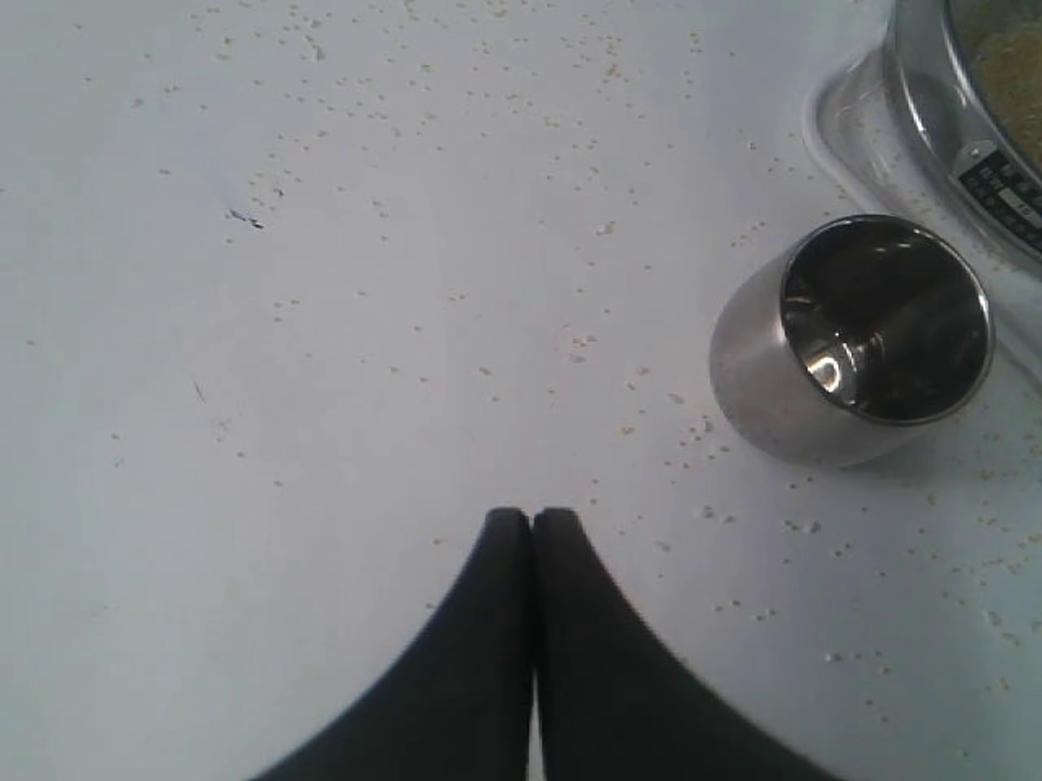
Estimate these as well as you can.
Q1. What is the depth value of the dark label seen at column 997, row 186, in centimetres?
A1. 30.0 cm

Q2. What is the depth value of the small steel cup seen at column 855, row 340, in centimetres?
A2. 29.7 cm

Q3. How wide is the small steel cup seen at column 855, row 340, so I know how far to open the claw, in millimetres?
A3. 63 mm

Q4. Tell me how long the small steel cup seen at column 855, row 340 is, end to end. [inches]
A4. 3.5 in

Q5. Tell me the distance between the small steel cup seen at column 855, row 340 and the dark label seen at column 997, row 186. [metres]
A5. 0.078 m

